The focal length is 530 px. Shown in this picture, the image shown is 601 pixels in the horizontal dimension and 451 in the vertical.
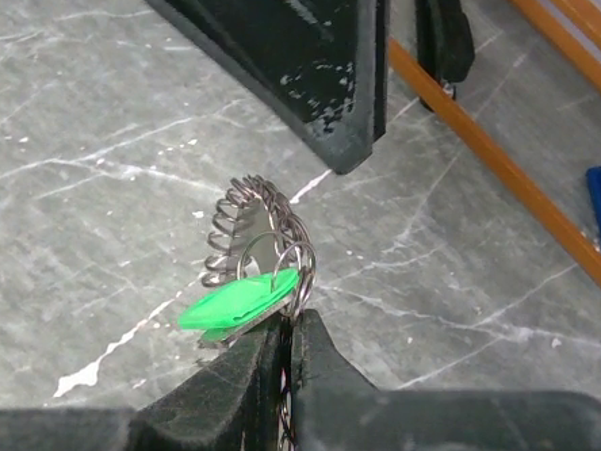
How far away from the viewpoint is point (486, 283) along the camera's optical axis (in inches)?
19.24

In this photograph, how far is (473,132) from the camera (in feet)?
1.67

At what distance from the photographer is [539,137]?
1.800ft

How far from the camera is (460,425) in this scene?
0.116 feet

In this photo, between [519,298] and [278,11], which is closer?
[278,11]

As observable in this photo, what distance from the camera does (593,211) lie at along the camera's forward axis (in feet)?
1.74

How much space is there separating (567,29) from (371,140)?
531 millimetres

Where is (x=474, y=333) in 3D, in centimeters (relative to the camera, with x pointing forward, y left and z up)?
(47.1, -15.7, -9.8)

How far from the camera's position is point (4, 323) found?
41.9cm

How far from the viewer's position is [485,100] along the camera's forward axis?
55.3cm

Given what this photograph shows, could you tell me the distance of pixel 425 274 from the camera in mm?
483

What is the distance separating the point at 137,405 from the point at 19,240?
168mm

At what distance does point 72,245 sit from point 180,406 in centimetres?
40.5

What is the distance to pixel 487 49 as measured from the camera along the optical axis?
57.5cm

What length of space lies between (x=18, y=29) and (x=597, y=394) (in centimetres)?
63.0

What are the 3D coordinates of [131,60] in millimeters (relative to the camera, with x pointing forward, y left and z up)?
(510, 158, 155)

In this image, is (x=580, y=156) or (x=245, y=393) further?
(x=580, y=156)

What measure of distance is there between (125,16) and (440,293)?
39.8 cm

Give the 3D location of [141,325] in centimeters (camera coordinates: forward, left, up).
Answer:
(43.3, 13.0, -8.2)

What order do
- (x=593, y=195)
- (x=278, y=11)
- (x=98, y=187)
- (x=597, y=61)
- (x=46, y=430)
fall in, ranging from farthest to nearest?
(x=597, y=61)
(x=593, y=195)
(x=98, y=187)
(x=278, y=11)
(x=46, y=430)

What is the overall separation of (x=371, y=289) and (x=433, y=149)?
0.16m

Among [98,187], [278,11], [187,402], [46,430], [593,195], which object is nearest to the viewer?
[46,430]

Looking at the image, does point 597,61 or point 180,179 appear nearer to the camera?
point 180,179
